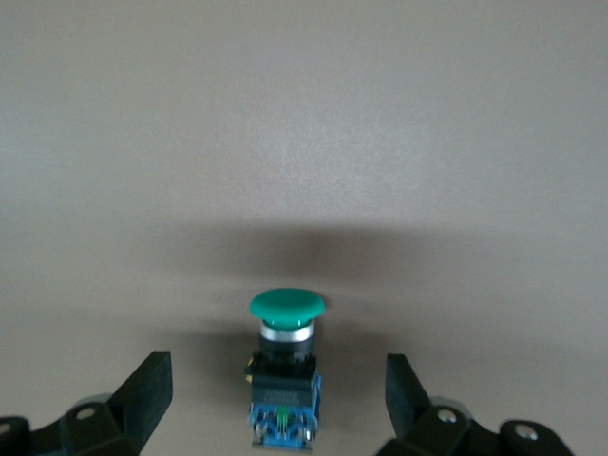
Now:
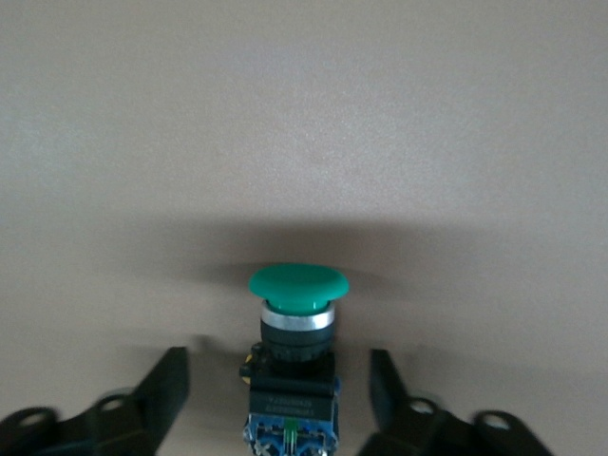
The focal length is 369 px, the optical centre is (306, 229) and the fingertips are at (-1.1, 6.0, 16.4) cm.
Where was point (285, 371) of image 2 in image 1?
[277, 371]
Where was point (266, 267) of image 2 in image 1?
[262, 291]
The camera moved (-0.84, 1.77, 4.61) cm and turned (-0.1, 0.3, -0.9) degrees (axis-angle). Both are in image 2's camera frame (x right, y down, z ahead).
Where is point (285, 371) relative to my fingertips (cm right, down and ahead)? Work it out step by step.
In image 1: (277, 371)
Lens distortion: small
Without the rotation = (277, 371) rotated by (0.1, -0.3, 0.9) degrees = (273, 370)
Shift in x = 273 - 285 = -12 px
Pixels from centre = 273 - 306 = -33 px
Depth = (focal length * move right - pixels from centre * move ahead) / shift = (369 * (-0.84) - (-33) * 4.61) / (-12) = (-309.96 - (-152.13)) / (-12) = -157.83 / (-12) = 13.2 cm
Right of the camera = (x - centre x) * depth / focal length = (285 - 306) * 13.2 / 369 = -0.8 cm
Down from the camera = (y - centre y) * depth / focal length = (371 - 229) * 13.2 / 369 = 5.1 cm
Offset = (right, down, depth) - fingertips = (-0.8, 5.1, 13.2) - (-1.1, 6.0, 16.4) = (0.3, -0.9, -3.2) cm
Would the fingertips close on that exact spot? maybe
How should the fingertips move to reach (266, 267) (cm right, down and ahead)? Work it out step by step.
In image 1: (262, 291)
Lens distortion: small
Without the rotation = (262, 291) rotated by (0.1, -0.3, 0.9) degrees = (259, 290)
Shift in y = 290 - 267 = 23 px
Pixels from centre = 290 - 229 = 61 px
Depth = (focal length * move down - pixels from centre * move ahead) / shift = (369 * 1.77 - 61 * 4.61) / 23 = (653.13 - 281.21) / 23 = 371.92 / 23 = 16.2 cm
Right of the camera = (x - centre x) * depth / focal length = (266 - 306) * 16.2 / 369 = -1.8 cm
Down from the camera = (y - centre y) * depth / focal length = (267 - 229) * 16.2 / 369 = 1.7 cm
Offset = (right, down, depth) - fingertips = (-1.8, 1.7, 16.2) - (-1.1, 6.0, 16.4) = (-0.7, -4.3, -0.2) cm
Would the fingertips close on that exact spot? no
